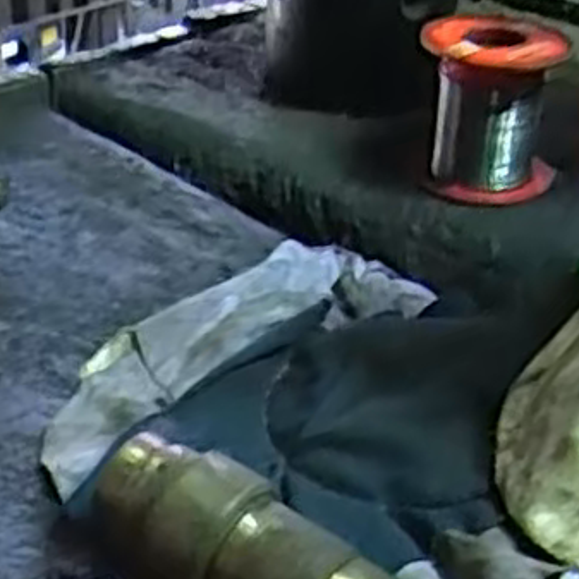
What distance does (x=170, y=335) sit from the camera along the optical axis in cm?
34.3

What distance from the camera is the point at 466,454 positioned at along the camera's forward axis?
0.941 feet

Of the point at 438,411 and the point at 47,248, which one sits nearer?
the point at 438,411

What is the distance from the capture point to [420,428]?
0.29 metres

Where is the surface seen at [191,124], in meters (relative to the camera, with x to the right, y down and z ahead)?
(-0.039, -0.066, 0.471)

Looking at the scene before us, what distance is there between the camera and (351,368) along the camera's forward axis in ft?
1.02

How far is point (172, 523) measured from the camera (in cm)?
24.4

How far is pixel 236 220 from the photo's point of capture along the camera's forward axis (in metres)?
0.42

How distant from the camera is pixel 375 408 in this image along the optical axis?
0.30 meters

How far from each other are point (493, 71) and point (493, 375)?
0.488ft

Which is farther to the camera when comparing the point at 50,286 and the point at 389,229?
the point at 389,229

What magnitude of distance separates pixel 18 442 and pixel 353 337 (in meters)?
0.09

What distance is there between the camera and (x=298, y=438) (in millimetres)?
296

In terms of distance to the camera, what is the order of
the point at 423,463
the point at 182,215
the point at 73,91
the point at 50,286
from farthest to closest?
the point at 73,91 → the point at 182,215 → the point at 50,286 → the point at 423,463

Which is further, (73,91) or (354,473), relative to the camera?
(73,91)

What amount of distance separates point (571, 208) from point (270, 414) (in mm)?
168

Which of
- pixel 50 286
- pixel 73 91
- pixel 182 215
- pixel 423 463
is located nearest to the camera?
pixel 423 463

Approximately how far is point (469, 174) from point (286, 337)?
136 mm

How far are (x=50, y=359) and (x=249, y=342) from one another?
6.1 cm

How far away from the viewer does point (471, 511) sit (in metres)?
0.28

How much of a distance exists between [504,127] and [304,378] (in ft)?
0.50

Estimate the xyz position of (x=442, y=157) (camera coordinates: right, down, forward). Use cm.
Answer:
(5.7, -4.9, 43.4)

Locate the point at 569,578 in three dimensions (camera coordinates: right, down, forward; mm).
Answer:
(63, 65, 260)
